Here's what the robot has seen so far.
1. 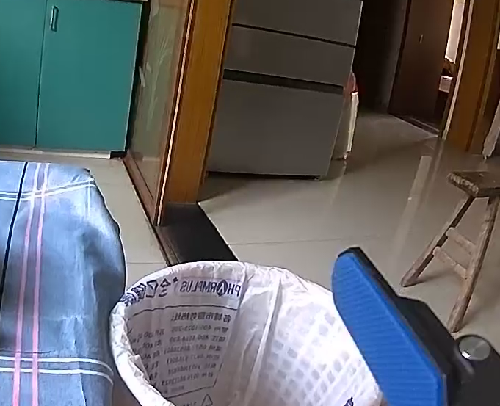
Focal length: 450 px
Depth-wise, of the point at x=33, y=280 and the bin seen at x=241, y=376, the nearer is the point at x=33, y=280.
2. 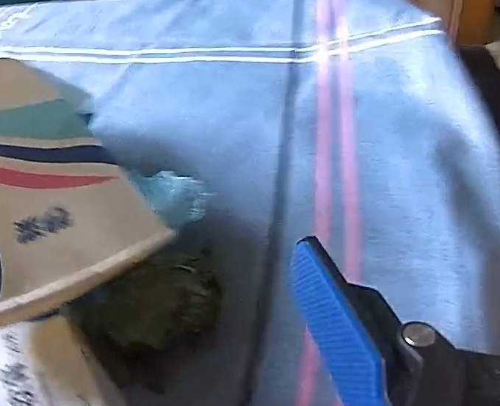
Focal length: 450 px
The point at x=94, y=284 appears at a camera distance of 13.7 centimetres.
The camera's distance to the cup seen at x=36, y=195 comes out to 13.6 centimetres.
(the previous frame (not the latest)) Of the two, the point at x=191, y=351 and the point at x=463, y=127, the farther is the point at x=463, y=127.
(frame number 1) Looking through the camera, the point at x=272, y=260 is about 157.7 centimetres away.
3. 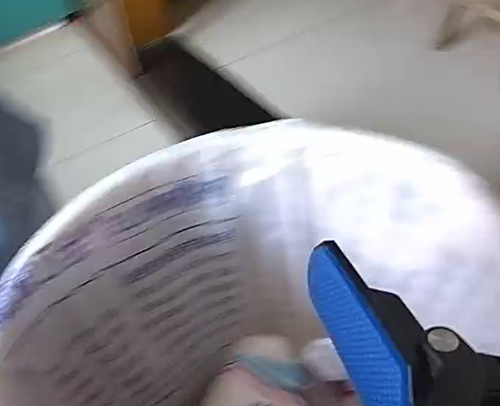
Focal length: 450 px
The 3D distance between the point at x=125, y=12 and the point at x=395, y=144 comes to 113.7 centimetres.
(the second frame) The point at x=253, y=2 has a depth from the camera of 37.8 centimetres.
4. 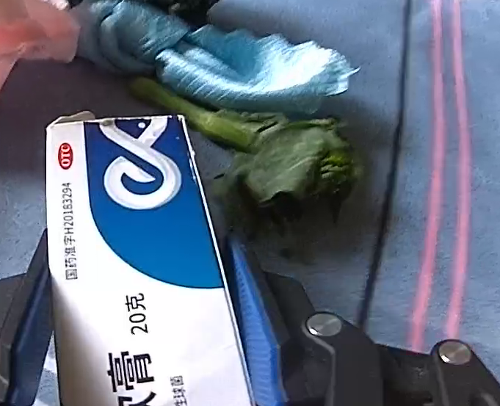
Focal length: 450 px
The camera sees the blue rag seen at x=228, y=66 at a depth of 18.8 centimetres.
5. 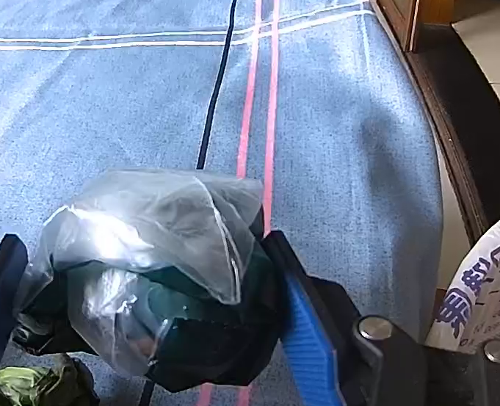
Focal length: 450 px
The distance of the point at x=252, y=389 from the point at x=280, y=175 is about 11.0 centimetres.
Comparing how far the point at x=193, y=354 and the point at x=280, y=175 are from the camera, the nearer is the point at x=193, y=354.
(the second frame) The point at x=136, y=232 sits 15.5 centimetres from the camera.
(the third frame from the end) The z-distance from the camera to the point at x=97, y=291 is 27.2 centimetres.
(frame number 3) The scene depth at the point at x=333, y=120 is 106.2 centimetres.
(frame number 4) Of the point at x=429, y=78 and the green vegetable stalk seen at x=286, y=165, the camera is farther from the point at x=429, y=78.
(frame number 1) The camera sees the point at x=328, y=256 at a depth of 168.7 centimetres.
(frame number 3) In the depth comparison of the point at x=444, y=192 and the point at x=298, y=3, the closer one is the point at x=444, y=192.
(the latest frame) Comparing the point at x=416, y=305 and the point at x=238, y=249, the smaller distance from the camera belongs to the point at x=238, y=249.
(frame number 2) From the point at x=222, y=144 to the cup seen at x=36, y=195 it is 13.2 centimetres.
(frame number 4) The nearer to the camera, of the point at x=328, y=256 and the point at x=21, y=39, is the point at x=21, y=39.
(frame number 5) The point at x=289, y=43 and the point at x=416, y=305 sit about 19.5 centimetres from each other.
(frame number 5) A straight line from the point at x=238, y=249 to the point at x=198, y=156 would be 14.2 centimetres long.
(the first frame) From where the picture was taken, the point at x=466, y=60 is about 387.1 centimetres away.
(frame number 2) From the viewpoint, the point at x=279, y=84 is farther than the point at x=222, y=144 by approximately 3.8 centimetres.
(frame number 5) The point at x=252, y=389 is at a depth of 15.9 centimetres.
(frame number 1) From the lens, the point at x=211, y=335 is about 56.9 centimetres away.
